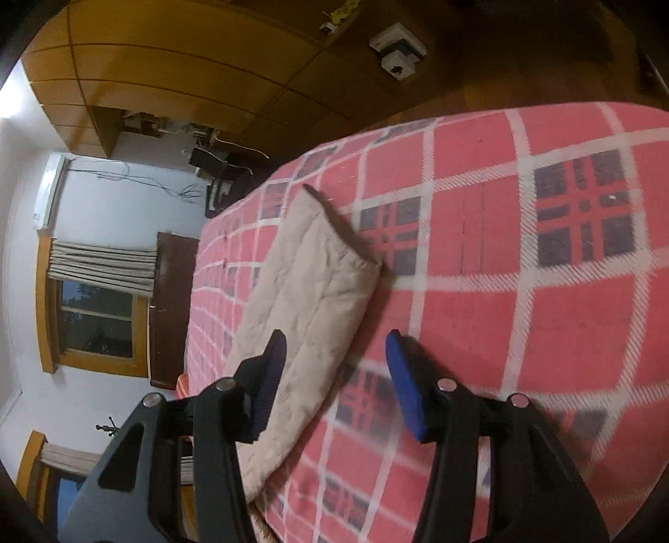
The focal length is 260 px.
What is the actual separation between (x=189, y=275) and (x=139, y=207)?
1.085 metres

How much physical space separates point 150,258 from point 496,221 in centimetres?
334.3

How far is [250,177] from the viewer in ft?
7.306

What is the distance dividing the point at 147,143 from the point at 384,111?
2689mm

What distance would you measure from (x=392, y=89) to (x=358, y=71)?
9.02 inches

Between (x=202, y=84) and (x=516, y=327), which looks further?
(x=202, y=84)

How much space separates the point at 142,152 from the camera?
2103 mm

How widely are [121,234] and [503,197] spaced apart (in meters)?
3.387

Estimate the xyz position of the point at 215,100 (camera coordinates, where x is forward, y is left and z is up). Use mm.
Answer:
(1255, 806, 1164)

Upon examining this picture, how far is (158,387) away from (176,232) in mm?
1991

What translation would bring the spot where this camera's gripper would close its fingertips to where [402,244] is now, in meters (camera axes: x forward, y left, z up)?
(0.016, -0.037, 0.055)

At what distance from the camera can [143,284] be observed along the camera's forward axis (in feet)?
8.125

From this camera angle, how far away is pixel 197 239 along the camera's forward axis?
282.9 cm

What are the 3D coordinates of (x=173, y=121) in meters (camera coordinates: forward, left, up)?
(2.086, 1.877, 1.773)

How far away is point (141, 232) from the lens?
2.378 m

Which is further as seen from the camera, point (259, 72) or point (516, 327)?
point (259, 72)

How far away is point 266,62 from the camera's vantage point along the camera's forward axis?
934 mm

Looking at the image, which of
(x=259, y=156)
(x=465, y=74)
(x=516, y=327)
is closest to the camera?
(x=516, y=327)

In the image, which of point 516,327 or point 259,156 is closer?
point 516,327

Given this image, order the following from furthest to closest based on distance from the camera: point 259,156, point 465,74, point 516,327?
point 259,156
point 465,74
point 516,327

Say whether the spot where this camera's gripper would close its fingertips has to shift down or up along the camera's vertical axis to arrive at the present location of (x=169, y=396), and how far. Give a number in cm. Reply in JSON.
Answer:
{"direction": "down", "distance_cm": 151.8}

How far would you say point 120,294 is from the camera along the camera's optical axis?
2.324 meters

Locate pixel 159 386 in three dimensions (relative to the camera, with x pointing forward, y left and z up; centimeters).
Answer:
(243.4, 224.6, -139.5)

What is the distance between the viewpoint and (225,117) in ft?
4.884

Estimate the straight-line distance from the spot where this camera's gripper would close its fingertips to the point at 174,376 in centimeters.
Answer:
356.6

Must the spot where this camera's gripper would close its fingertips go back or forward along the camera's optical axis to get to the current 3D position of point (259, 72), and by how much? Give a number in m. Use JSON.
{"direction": "forward", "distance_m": 0.887}

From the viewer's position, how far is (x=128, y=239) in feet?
7.463
